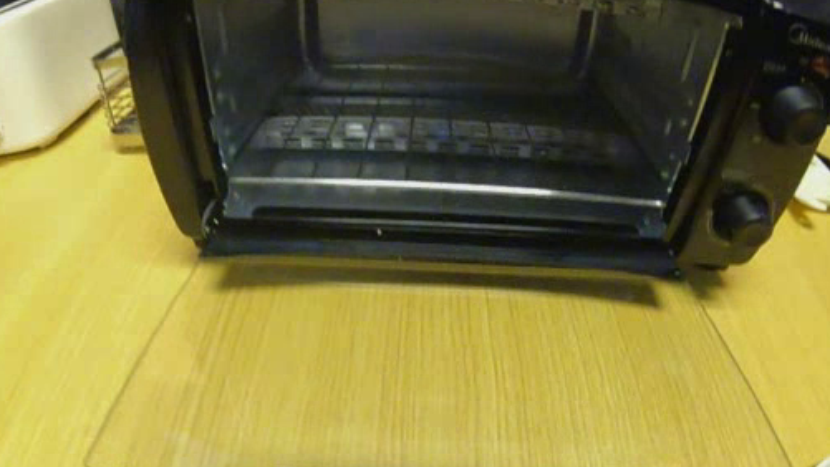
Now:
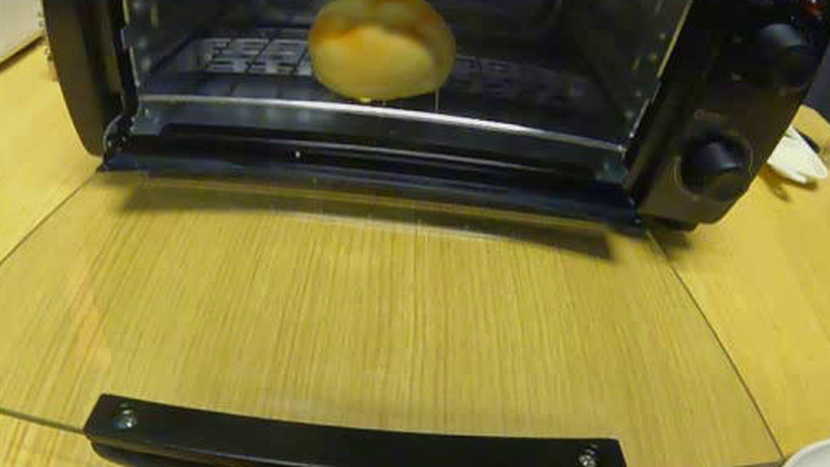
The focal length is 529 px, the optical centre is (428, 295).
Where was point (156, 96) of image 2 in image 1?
[241, 179]
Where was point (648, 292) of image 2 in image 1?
[690, 333]
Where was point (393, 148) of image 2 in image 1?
[457, 221]
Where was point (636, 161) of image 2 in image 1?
[673, 217]
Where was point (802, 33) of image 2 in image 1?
[813, 94]
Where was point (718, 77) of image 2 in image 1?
[741, 138]
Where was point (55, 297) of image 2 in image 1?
[171, 369]
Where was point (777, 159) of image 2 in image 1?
[801, 191]
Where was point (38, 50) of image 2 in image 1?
[96, 118]
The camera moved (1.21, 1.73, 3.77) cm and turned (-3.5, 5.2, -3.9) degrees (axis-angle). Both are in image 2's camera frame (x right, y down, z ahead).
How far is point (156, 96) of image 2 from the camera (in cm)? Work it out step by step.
In image 1: (241, 179)
Lens distortion: too large to triangulate
Depth ≈ 22.5 cm
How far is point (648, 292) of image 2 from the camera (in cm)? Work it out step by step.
In image 1: (690, 333)
Lens distortion: too large to triangulate
Depth ≈ 22.8 cm
